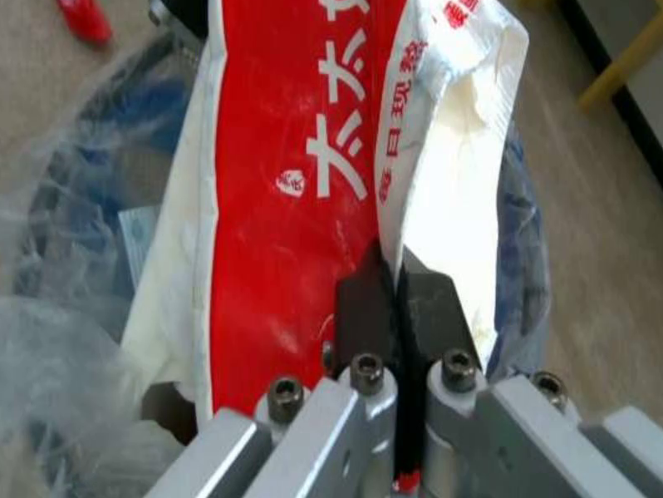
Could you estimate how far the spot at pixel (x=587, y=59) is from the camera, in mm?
1255 millimeters.
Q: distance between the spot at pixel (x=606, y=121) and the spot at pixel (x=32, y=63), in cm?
136.0 centimeters.
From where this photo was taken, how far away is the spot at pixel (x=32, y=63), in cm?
60.1 centimeters.
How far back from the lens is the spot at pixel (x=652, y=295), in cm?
92.7 centimeters.
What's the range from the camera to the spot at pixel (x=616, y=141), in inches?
45.0 inches.
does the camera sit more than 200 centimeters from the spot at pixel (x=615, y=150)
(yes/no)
No.
